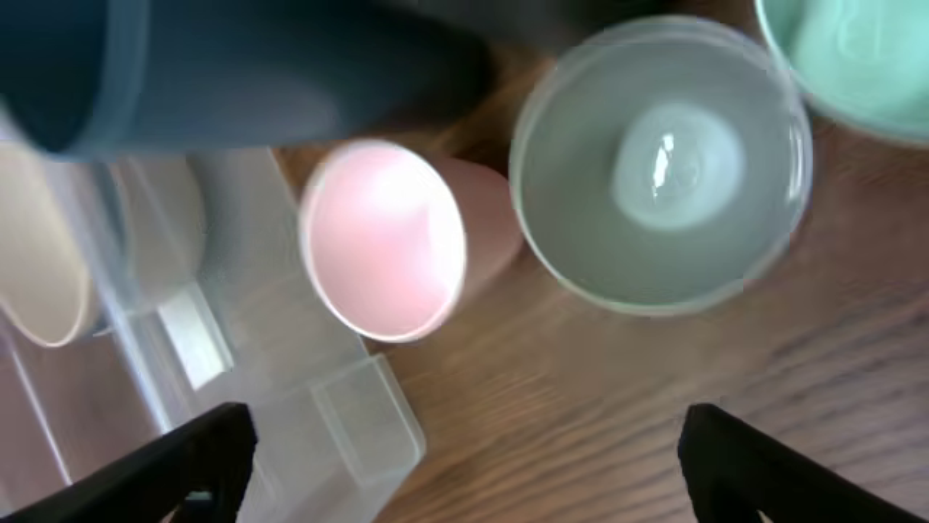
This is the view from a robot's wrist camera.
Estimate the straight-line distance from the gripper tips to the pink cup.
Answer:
Around 144 millimetres to the pink cup.
